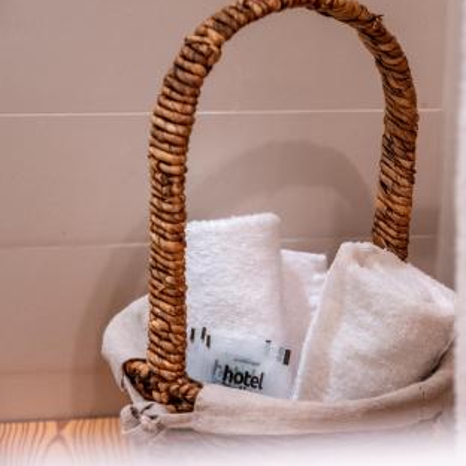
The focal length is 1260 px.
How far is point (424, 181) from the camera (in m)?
1.16
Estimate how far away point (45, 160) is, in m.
1.09
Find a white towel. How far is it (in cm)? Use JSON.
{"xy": [251, 281], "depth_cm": 100.1}
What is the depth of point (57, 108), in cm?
107.6
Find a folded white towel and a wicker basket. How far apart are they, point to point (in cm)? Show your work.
Folded white towel: pixel (374, 327), depth ≈ 93.4 cm
Wicker basket: pixel (172, 168), depth ≈ 88.3 cm
Difference in the image plane ≈ 18.4 cm
Depth difference = 93.4 − 88.3 = 5.1 cm
Distance = √(difference in the image plane² + depth difference²) = √(18.4² + 5.1²) = 19.1 cm
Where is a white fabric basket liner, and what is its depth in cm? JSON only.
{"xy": [269, 408], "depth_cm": 88.6}
